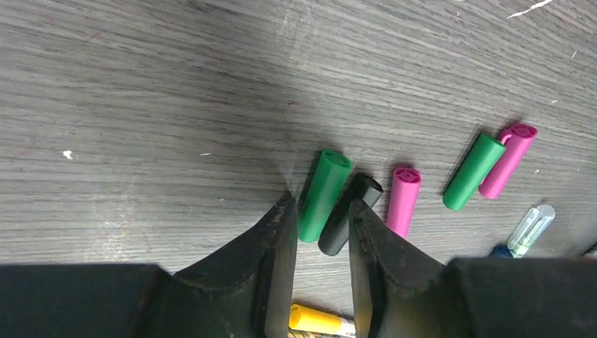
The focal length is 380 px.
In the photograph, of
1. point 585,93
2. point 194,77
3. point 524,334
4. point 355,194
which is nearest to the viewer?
point 524,334

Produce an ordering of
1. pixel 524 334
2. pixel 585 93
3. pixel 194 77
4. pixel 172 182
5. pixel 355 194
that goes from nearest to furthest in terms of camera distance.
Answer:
pixel 524 334 → pixel 194 77 → pixel 172 182 → pixel 355 194 → pixel 585 93

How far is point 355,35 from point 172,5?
0.051 meters

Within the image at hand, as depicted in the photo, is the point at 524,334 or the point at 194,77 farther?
the point at 194,77

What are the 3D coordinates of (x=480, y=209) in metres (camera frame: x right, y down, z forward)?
(0.106, 0.024, 0.212)

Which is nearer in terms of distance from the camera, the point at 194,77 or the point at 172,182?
the point at 194,77

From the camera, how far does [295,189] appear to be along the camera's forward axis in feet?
0.480

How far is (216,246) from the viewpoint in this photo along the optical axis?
15.3 cm

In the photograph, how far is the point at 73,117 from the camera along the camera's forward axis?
0.100 m

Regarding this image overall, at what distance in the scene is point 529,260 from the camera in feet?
0.110

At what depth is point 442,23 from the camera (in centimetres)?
11.8

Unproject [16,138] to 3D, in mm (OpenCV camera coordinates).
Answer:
(-71, -8, 99)

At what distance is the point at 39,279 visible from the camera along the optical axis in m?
0.036

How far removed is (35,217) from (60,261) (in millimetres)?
25

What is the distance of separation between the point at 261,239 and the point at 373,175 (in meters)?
0.074

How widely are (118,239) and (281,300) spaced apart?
0.210 feet

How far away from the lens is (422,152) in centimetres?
15.8

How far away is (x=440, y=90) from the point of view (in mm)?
138

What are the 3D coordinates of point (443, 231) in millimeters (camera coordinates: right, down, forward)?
(84, 36, 212)

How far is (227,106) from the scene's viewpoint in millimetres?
113

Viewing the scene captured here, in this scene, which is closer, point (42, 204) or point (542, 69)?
point (42, 204)

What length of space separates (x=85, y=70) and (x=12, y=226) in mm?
56

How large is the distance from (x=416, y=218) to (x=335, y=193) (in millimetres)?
72
